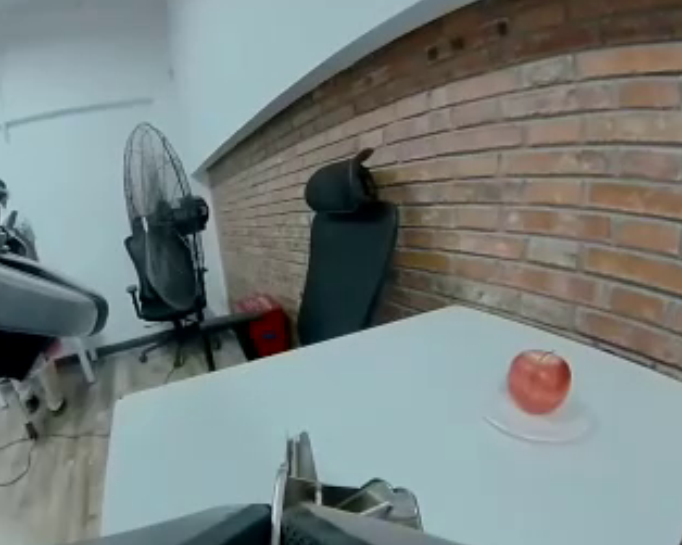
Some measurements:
Prompt: in the picture how much farther away the surface at <74, 359> is than the floor fan at <157, 192>
[a] 98.5 cm [b] 48.5 cm [c] 23.9 cm [d] 11.8 cm
Response: a

Prompt: how far the surface at <137, 116> from the surface at <389, 172>
[a] 48.0 cm [b] 84.4 cm [c] 148.5 cm [d] 261.3 cm
Response: d

Prompt: Need depth of the surface at <137, 116> from the camera.
[a] 369.0 cm [b] 249.0 cm [c] 168.1 cm
Response: b

Prompt: Next: the surface at <274, 116> or the surface at <344, 77>, which is closer to the camera?
[a] the surface at <344, 77> [b] the surface at <274, 116>
Response: a

Prompt: Check if the surface at <437, 448> is closer to camera than the surface at <389, 172>.
[a] Yes [b] No
Response: a

